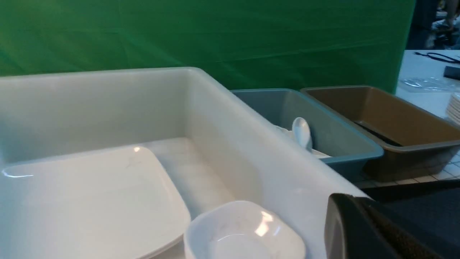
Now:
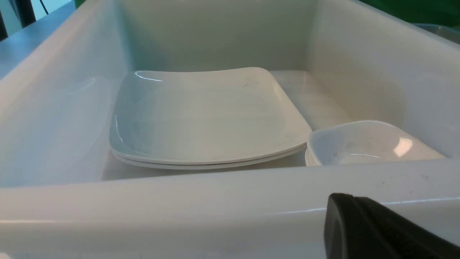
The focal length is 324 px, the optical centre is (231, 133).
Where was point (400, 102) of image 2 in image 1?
[259, 180]
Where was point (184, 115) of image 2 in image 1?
[64, 215]
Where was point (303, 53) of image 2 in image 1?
[182, 123]
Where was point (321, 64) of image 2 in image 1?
[199, 135]
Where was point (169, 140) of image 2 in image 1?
[48, 251]
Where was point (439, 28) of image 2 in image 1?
[290, 92]
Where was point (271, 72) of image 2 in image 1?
[154, 145]
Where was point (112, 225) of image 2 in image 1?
out of view
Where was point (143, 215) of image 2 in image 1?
out of view
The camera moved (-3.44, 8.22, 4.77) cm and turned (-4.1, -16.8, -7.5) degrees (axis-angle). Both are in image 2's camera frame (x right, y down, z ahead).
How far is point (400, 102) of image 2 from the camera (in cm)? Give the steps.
Match in image 1: (259, 180)
Lens distortion: small
Corrected for the turn = (259, 180) rotated by (4.1, 16.8, 7.5) degrees = (354, 169)
Parallax in y = 169 − 102 = 67 px
Pixels from centre = 169 − 133 = 36 px
Depth = (focal length × move down − pixels from centre × move ahead) ÷ parallax = (324 × 8.22 − 36 × 4.77) ÷ 67 = (2663.28 − 171.72) ÷ 67 = 2491.56 ÷ 67 = 37.2 cm
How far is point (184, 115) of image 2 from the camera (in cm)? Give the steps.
Match in image 1: (64, 215)
Lens distortion: small
Corrected for the turn = (64, 215) rotated by (4.1, 16.8, 7.5) degrees = (166, 170)
Parallax in y = 170 − 115 = 55 px
Pixels from centre = 170 − 133 = 37 px
Depth = (focal length × move down − pixels from centre × move ahead) ÷ parallax = (324 × 8.22 − 37 × 4.77) ÷ 55 = (2663.28 − 176.49) ÷ 55 = 2486.79 ÷ 55 = 45.2 cm
